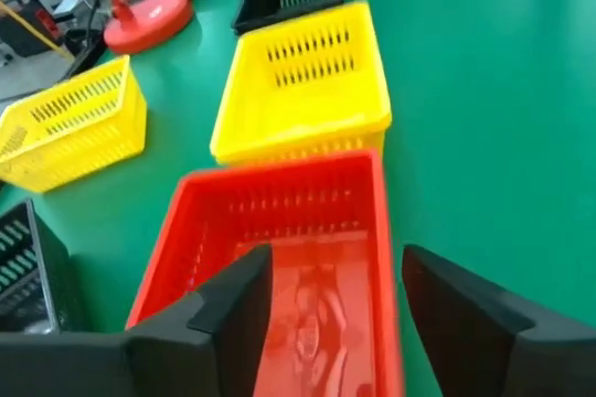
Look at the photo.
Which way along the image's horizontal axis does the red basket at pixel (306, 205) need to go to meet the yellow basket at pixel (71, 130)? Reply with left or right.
left

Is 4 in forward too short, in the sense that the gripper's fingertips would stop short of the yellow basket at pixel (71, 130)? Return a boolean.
True

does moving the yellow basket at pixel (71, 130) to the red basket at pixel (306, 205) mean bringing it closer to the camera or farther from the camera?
closer

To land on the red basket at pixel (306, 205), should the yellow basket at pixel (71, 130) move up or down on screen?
down

